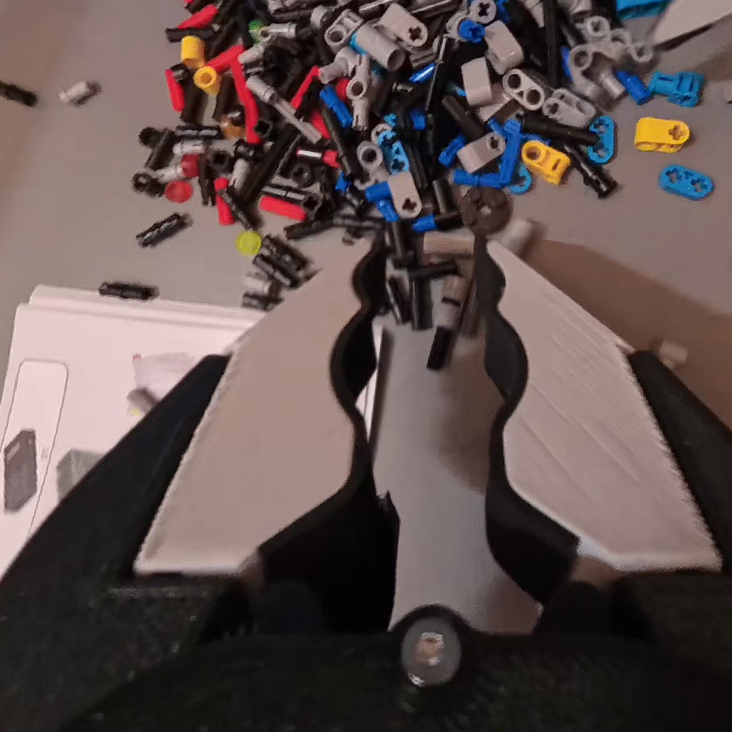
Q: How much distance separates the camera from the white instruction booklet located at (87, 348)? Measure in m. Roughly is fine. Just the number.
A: 0.20
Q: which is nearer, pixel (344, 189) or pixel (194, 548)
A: pixel (194, 548)
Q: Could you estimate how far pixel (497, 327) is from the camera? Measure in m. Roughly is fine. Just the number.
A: 0.10
